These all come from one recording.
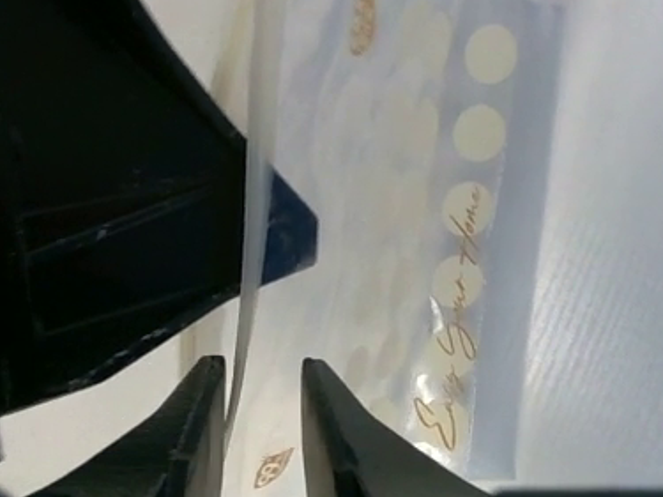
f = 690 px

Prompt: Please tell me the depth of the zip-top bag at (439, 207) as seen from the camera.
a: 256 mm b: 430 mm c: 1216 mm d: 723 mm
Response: a

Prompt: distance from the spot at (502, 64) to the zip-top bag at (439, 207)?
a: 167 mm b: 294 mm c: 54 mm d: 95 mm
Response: c

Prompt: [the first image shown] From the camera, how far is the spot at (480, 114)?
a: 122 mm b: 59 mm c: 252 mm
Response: c

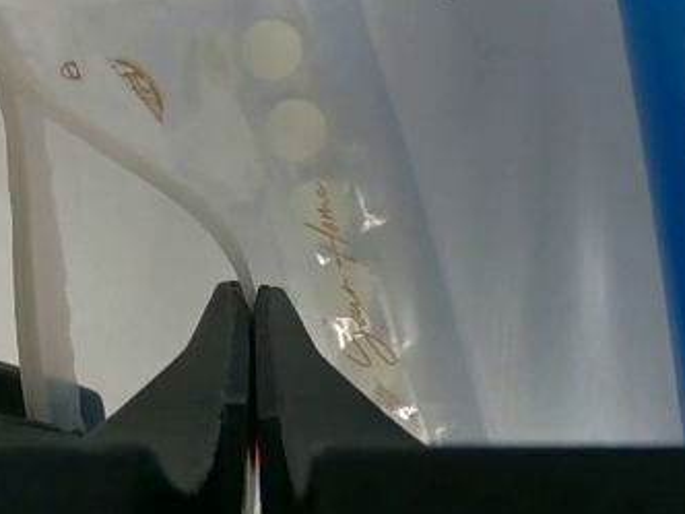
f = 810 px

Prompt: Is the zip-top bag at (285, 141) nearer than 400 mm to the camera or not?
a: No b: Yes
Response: b

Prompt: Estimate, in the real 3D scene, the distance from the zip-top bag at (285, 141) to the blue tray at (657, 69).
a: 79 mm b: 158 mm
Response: b

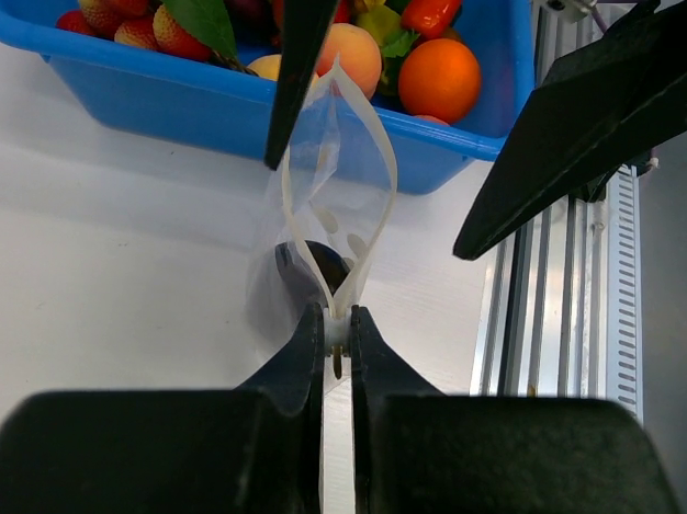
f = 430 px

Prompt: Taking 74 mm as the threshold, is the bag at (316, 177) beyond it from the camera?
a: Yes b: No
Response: a

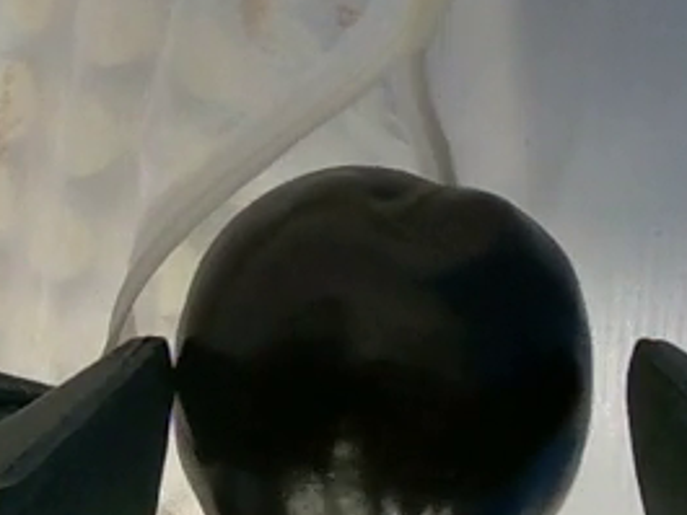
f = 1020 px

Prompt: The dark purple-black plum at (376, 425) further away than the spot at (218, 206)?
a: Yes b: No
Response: b

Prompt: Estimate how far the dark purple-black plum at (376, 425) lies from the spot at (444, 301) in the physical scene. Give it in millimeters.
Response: 18 mm

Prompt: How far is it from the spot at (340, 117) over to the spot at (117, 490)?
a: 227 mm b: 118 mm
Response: b

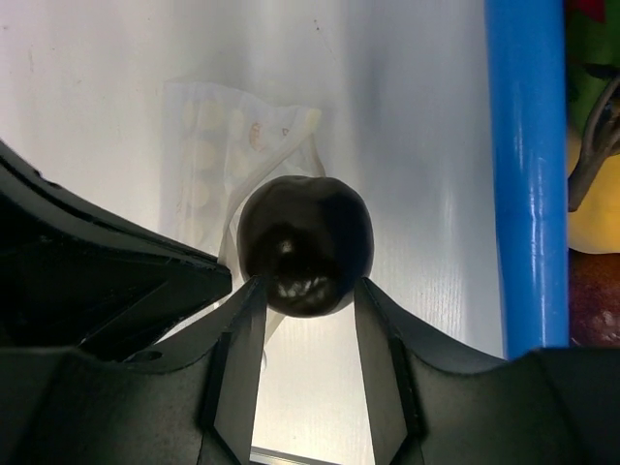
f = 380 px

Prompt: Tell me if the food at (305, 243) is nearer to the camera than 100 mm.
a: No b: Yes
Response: a

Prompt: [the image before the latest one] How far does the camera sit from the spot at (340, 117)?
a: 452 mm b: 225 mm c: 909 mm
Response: b

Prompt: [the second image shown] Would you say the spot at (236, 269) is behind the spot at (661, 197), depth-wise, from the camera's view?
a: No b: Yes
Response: b

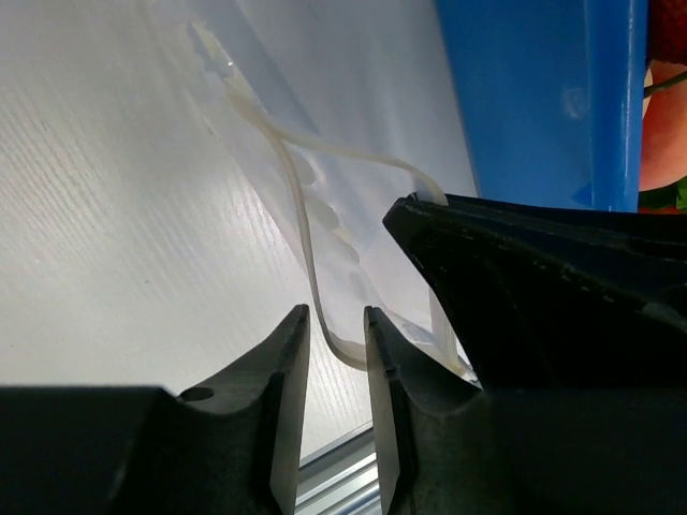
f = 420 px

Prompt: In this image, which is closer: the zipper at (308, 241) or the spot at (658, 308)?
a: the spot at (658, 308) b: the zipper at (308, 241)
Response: a

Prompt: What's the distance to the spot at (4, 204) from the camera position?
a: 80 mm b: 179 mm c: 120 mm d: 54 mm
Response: b

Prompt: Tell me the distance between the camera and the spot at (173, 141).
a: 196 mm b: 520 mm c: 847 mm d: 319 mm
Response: a

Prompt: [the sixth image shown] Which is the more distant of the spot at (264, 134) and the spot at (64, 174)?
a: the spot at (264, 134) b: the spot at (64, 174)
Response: a

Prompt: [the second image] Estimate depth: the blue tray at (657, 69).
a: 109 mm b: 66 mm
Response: a

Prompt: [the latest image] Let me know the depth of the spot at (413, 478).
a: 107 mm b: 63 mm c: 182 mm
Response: b

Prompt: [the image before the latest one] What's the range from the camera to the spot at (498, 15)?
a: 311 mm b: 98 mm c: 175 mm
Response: b

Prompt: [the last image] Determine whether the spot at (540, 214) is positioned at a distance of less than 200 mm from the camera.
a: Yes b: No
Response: a

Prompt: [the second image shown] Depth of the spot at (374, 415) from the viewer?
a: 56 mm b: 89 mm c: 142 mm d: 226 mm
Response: b

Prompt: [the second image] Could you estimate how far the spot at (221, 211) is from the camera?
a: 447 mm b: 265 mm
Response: b

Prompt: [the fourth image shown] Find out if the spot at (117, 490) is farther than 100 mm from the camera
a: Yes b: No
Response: a

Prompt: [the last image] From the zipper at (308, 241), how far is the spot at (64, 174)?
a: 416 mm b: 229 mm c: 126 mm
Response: c

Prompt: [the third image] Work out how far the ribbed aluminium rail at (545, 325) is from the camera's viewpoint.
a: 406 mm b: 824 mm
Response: a

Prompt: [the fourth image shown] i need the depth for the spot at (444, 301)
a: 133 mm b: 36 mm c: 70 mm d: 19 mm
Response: a

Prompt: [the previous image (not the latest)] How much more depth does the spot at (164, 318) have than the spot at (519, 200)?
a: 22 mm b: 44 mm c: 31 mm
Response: b

